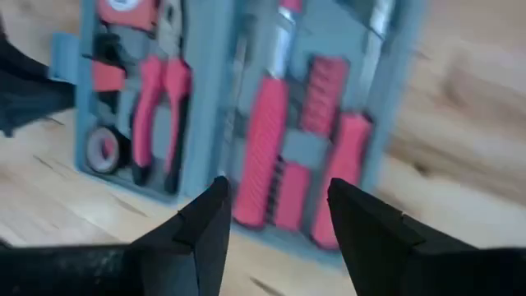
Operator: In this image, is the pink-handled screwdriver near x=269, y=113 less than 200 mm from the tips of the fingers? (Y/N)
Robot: Y
